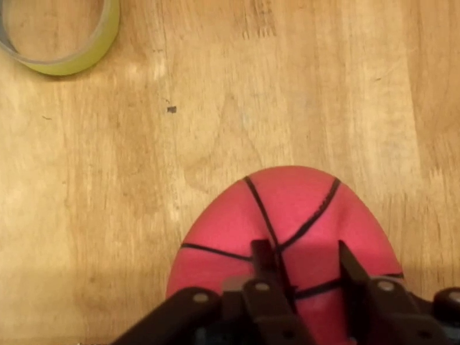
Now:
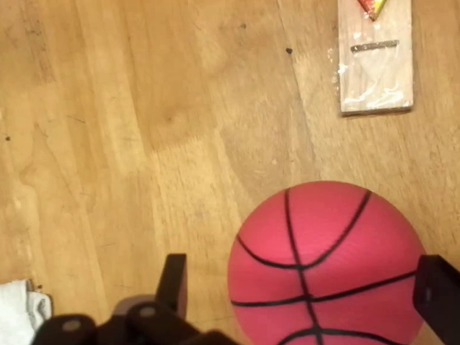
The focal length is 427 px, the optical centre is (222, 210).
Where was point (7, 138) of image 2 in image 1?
[172, 108]
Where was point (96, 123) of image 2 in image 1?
[342, 111]
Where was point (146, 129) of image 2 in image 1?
[429, 135]
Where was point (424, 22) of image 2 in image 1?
out of view
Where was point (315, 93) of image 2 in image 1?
out of view
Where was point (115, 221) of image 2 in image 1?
hidden
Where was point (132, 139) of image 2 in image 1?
[402, 147]
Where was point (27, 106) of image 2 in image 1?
[218, 64]
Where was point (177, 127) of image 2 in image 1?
out of view
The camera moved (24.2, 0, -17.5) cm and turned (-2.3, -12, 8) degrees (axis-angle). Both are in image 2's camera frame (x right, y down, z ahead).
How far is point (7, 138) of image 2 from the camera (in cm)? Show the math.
In image 1: (172, 108)
Lens distortion: small
Without the rotation = (172, 108) rotated by (2.3, 12, -8) degrees = (246, 92)
Disparity in x = 246 - 7 = 239 px
Pixels from centre = 246 - 222 = 24 px
Depth = (focal length * move right - pixels from centre * move ahead) / disparity = (427 * 24.2 - 24 * (-17.5)) / 239 = (10333.4 - (-420)) / 239 = 10753.4 / 239 = 45.0 cm
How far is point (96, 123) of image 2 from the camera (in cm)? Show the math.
In image 1: (342, 111)
Lens distortion: small
Without the rotation = (342, 111) rotated by (2.3, 12, -8) degrees = (430, 60)
Disparity in x = 430 - 96 = 334 px
Pixels from centre = 430 - 222 = 208 px
Depth = (focal length * move right - pixels from centre * move ahead) / disparity = (427 * 24.2 - 208 * (-17.5)) / 334 = (10333.4 - (-3640)) / 334 = 13973.4 / 334 = 41.8 cm
